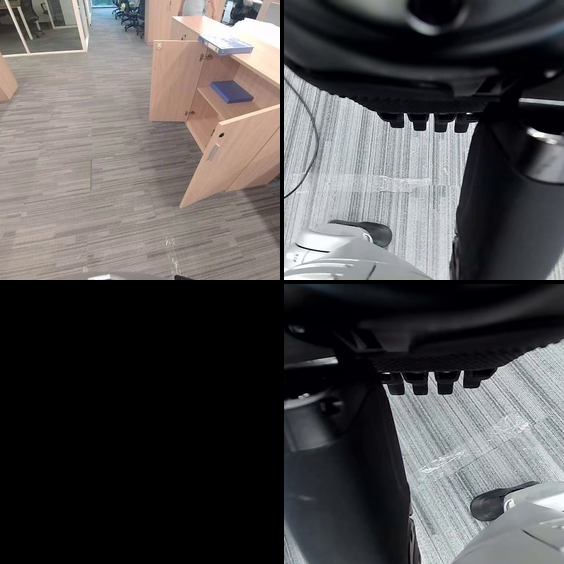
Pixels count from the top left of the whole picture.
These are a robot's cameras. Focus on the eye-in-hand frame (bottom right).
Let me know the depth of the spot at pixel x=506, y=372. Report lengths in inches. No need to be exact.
approx. 24 inches
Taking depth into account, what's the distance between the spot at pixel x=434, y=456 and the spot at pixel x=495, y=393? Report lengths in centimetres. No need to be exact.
approx. 25 centimetres
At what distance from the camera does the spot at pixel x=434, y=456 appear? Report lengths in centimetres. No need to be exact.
approx. 61 centimetres
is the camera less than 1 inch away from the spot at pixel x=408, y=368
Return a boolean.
false
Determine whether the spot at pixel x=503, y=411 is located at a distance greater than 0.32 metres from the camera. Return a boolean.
true
